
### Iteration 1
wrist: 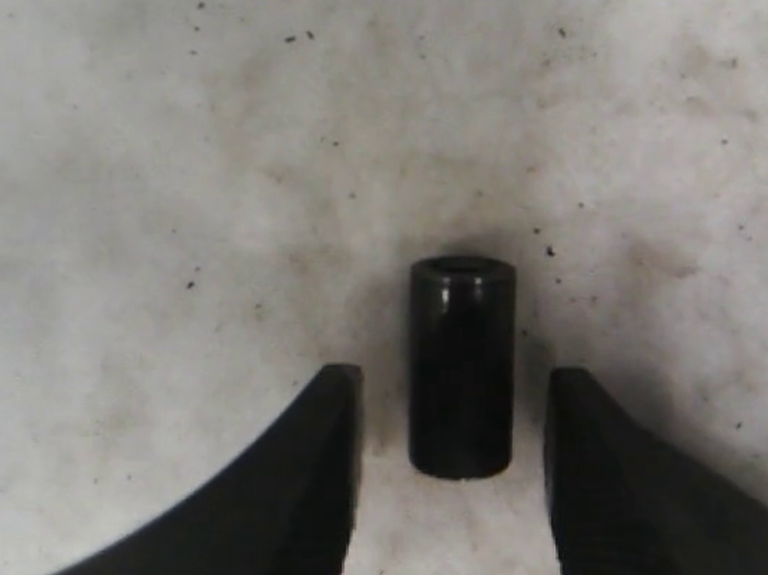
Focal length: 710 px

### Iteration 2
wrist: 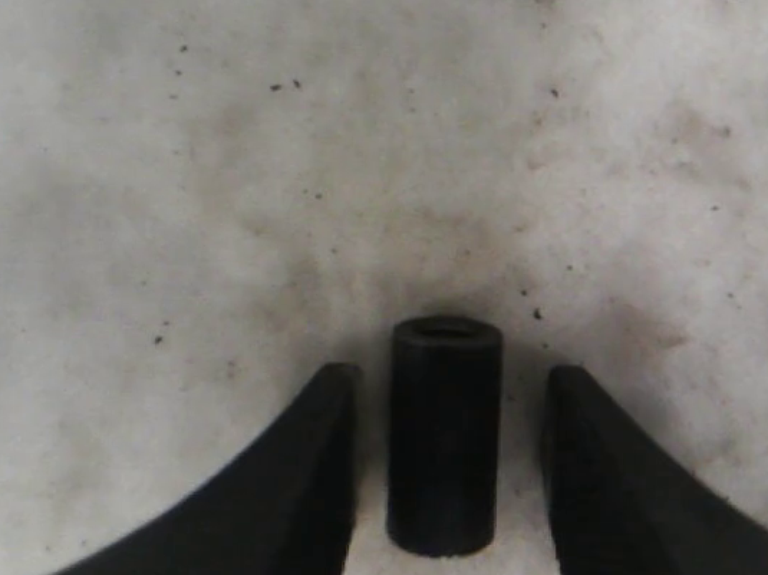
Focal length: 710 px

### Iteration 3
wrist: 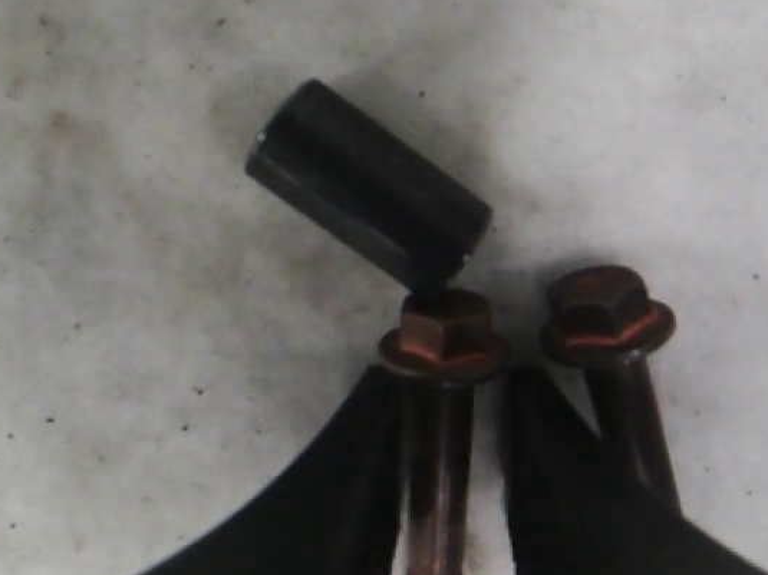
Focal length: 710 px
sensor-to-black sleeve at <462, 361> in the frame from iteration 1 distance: 117 mm
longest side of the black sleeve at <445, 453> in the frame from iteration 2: 37 mm
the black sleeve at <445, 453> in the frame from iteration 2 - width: 18 mm
